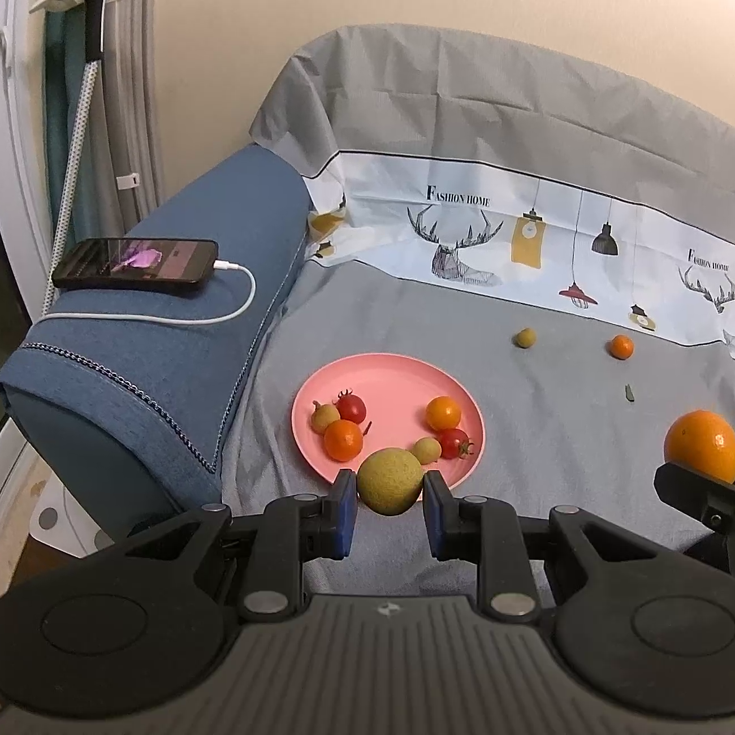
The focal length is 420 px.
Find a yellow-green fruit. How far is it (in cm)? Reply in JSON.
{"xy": [389, 478], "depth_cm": 13.6}
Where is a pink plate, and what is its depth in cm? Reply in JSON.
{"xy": [395, 386], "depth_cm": 48.1}
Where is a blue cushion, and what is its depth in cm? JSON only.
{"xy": [163, 389], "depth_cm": 27.8}
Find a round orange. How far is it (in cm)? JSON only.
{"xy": [700, 440], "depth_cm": 13.8}
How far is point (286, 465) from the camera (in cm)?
37.3
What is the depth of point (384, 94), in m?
0.635
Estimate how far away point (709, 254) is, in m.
0.725
